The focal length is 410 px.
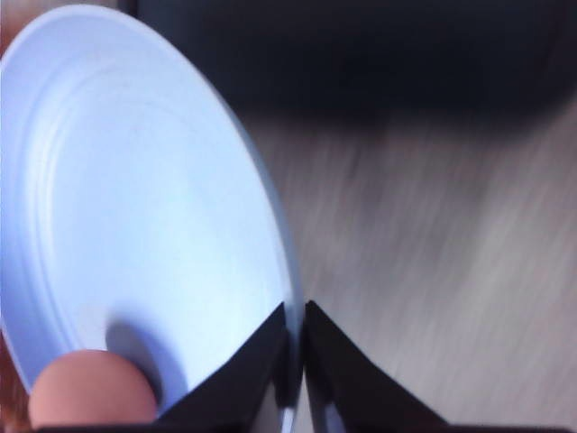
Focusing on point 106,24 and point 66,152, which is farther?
point 66,152

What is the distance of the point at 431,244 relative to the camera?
186mm

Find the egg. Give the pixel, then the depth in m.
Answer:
(91, 391), 0.164 m

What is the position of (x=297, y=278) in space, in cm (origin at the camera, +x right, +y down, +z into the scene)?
(0.0, 1.6, 10.1)

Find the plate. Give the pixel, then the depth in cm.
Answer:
(136,180), 16.3 cm

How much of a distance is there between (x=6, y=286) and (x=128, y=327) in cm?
7.4

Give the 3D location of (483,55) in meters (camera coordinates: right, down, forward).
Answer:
(0.073, -0.063, 0.160)

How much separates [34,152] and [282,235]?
0.152 meters

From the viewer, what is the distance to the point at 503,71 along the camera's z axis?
0.157m

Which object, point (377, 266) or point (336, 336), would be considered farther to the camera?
point (377, 266)

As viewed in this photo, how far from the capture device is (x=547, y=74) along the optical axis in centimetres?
14.8

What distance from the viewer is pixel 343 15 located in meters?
0.189

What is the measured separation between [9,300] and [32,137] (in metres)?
0.084

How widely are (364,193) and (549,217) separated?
3.05 inches

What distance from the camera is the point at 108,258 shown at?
0.604 ft

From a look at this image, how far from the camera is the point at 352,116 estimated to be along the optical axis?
192mm

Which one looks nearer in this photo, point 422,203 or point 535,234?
point 535,234

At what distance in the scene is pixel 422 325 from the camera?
0.632 ft

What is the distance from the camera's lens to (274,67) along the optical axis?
8.41 inches
